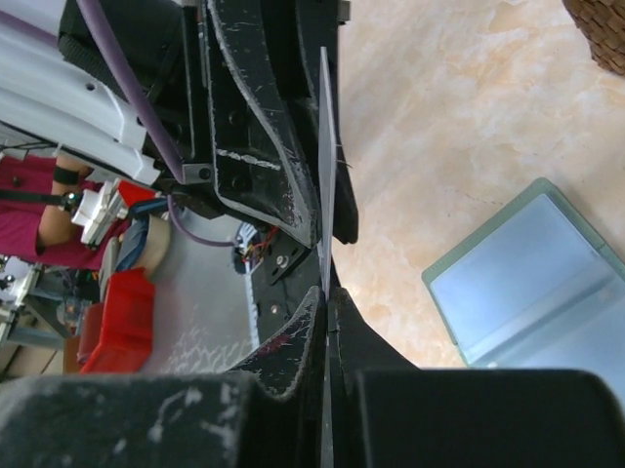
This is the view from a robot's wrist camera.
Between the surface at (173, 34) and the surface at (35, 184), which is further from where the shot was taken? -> the surface at (35, 184)
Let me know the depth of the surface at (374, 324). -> ~329 mm
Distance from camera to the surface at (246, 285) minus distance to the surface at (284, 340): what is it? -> ~411 mm
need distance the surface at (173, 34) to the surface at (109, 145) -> ~189 mm
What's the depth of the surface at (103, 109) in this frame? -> ~369 mm
